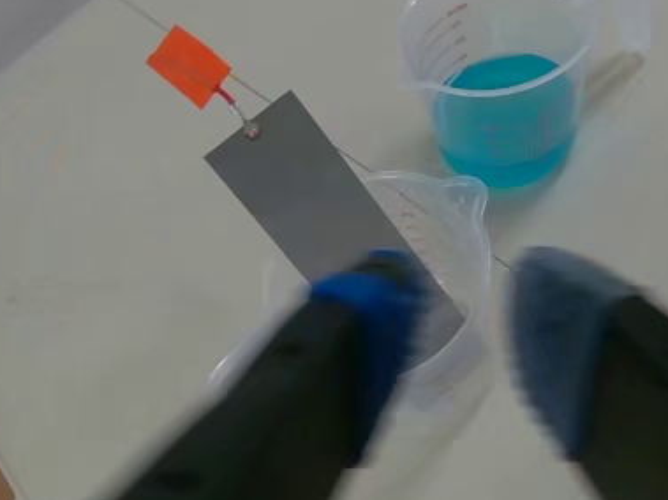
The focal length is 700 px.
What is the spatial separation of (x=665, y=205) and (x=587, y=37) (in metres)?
0.093

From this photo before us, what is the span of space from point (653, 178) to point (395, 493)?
0.205 meters

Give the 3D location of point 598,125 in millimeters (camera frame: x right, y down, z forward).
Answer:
(146, -69, 372)

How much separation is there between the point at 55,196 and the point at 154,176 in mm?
74

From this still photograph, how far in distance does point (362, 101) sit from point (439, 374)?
18.9cm

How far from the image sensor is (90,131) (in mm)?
504

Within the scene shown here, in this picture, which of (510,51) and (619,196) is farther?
(510,51)

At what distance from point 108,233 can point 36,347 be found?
0.080 meters

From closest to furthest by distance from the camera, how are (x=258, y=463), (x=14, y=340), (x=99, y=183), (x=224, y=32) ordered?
(x=258, y=463) < (x=14, y=340) < (x=99, y=183) < (x=224, y=32)

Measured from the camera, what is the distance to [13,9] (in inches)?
26.99

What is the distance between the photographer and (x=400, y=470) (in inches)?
12.50

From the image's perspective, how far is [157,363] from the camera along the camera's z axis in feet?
1.277

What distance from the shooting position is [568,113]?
33.3 cm

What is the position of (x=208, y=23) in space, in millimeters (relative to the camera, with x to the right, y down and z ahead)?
(-91, -167, 523)

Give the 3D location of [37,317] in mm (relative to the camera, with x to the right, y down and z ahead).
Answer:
(-177, 41, 433)

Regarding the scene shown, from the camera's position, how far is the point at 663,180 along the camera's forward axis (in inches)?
13.53

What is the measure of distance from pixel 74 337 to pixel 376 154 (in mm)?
206

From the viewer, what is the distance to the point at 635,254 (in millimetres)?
329

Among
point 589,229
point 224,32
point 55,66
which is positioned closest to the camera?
point 589,229

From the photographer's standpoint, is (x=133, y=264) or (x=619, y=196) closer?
(x=619, y=196)

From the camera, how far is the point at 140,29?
1.788ft

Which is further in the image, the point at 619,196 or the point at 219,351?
the point at 219,351

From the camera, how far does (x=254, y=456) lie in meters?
0.087
